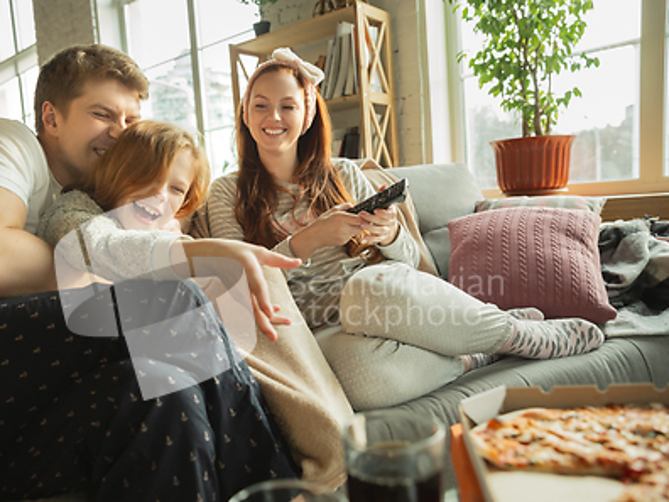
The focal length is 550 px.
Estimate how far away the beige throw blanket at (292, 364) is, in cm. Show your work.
Edges: (263, 267), (337, 487)
Physical size ≈ 35.6 cm
Size in the image = √((337 − 263)² + (487 − 267)²) = 232 px
Distance from the camera = focal length × physical size ÷ size in the image = 550 × 35.6 ÷ 232 = 84.4 cm
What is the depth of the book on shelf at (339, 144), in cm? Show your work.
Edges: (339, 128), (338, 156)
Physical size ≈ 14.9 cm
Size in the image = √((339 − 338)² + (156 − 128)²) = 28 px
Distance from the camera = focal length × physical size ÷ size in the image = 550 × 14.9 ÷ 28 = 292.7 cm
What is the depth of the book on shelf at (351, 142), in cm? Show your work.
Edges: (353, 127), (348, 158)
Physical size ≈ 16.3 cm
Size in the image = √((353 − 348)² + (158 − 127)²) = 31 px
Distance from the camera = focal length × physical size ÷ size in the image = 550 × 16.3 ÷ 31 = 289.2 cm
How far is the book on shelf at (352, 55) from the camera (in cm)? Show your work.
Edges: (352, 24), (345, 95)
Physical size ≈ 34.8 cm
Size in the image = √((352 − 345)² + (95 − 24)²) = 71 px
Distance from the camera = focal length × physical size ÷ size in the image = 550 × 34.8 ÷ 71 = 269.6 cm
